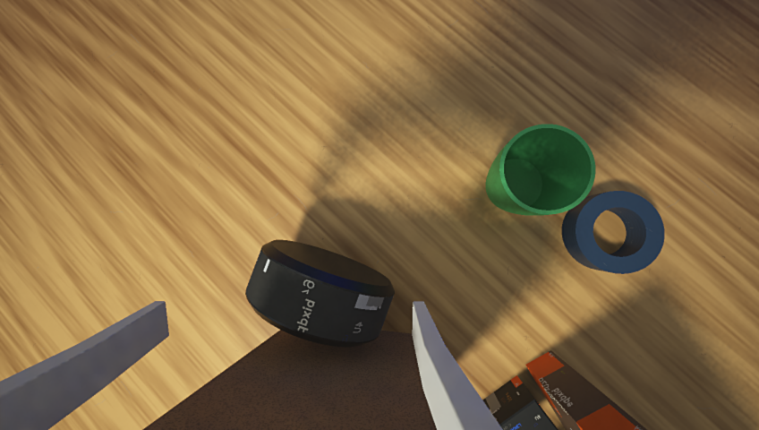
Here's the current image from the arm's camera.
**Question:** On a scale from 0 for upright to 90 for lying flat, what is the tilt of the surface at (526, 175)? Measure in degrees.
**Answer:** Approx. 90°.

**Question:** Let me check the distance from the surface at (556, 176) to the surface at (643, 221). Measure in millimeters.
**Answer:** Approx. 62 millimeters.

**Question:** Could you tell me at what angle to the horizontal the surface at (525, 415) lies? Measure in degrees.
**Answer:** Approx. 1°.

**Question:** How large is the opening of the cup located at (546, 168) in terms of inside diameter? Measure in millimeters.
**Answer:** Approx. 45 millimeters.

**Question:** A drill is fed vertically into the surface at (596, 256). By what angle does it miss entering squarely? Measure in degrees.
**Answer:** Approx. 0°.

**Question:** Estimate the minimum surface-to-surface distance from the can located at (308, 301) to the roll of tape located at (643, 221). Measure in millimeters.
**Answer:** Approx. 123 millimeters.

